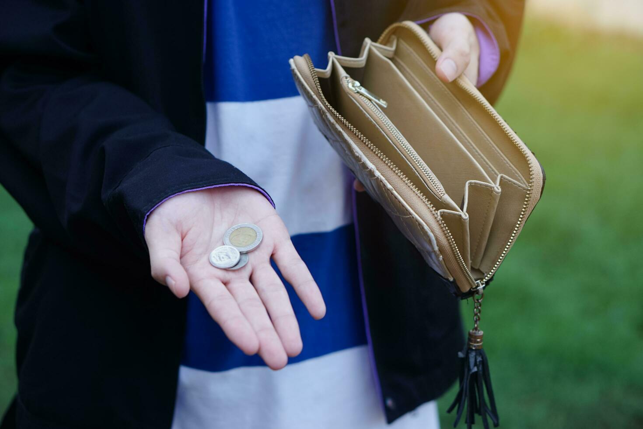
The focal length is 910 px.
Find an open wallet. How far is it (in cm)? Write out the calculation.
Location: (427, 152)
Opposite edges: (330, 52), (508, 251)
Apparent size = sqrt((508 - 330)^2 + (251 - 52)^2) = 267 px
Real size: about 17.5 cm
Distance from the camera = focal length * real size / apparent size = 910 * 17.5 / 267 = 59.6 cm
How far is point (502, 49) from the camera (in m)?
0.714
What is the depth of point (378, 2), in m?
0.690
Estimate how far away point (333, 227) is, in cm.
70.3
